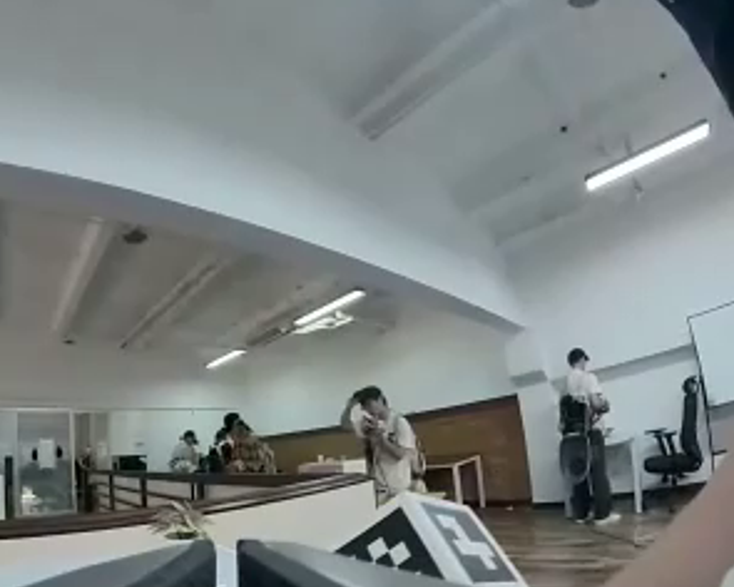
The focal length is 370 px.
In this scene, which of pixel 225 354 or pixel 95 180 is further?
pixel 225 354

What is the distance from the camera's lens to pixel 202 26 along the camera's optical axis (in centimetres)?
204.4

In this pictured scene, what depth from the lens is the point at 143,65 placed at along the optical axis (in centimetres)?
152.8

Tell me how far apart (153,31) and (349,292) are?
3637 millimetres

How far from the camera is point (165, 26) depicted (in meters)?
1.778

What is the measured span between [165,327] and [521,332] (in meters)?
4.838

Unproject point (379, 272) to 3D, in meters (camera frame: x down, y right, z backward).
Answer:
(-0.132, 0.079, -2.450)

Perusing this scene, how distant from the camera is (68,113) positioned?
3.633 feet

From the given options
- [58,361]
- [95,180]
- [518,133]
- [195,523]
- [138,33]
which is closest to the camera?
[195,523]

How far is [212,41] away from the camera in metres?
2.054

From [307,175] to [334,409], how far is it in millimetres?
4399

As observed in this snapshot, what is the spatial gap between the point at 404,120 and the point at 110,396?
562.1 centimetres

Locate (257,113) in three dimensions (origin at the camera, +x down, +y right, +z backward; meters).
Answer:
(-1.065, -0.563, -2.070)

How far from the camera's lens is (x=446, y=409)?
518.2cm

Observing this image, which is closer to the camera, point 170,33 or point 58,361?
point 170,33

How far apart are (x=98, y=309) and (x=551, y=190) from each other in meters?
5.966

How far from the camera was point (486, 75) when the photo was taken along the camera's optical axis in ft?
9.957

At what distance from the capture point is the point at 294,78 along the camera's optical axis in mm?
2591

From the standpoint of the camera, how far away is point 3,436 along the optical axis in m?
3.548

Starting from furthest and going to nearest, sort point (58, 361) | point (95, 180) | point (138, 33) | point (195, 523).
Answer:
1. point (58, 361)
2. point (138, 33)
3. point (95, 180)
4. point (195, 523)

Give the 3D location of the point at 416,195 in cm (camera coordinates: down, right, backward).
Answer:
(-83.1, 43.7, -337.3)

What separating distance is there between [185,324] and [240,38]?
4.250 m

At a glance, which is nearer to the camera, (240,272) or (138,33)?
(138,33)
